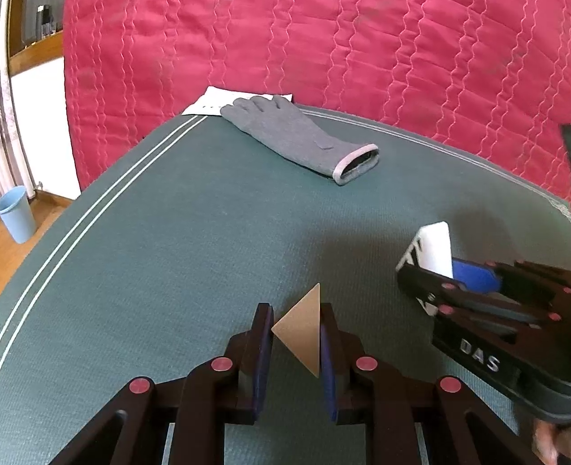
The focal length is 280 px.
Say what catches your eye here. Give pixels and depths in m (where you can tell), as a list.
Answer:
- tan wooden triangular block (302, 330): 0.103 m
- white paper (224, 101)
- grey glove (296, 134): 0.287 m
- green mat (161, 260): 0.172 m
- red quilt (385, 13): 0.301 m
- white block (434, 247): 0.154 m

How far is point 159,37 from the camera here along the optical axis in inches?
14.61

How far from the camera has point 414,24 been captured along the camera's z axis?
30.0cm

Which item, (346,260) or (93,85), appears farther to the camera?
(93,85)

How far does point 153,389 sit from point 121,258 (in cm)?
13.2

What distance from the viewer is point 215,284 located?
164mm

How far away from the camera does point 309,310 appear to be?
10.5 centimetres

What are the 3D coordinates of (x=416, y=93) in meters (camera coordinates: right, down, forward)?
(0.210, -0.228, 0.372)

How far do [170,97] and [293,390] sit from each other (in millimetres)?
509

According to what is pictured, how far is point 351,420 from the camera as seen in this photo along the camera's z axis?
0.203ft

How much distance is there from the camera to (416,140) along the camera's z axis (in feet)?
1.254

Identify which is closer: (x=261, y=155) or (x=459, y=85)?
(x=261, y=155)

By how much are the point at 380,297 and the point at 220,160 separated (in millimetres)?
197

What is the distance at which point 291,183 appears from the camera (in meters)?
0.250

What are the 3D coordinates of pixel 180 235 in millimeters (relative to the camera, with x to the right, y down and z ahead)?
(-75, 2, 190)

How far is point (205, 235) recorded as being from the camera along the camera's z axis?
0.192 metres

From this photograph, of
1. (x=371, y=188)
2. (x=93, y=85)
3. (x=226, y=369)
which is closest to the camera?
(x=226, y=369)

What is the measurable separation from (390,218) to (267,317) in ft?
0.543
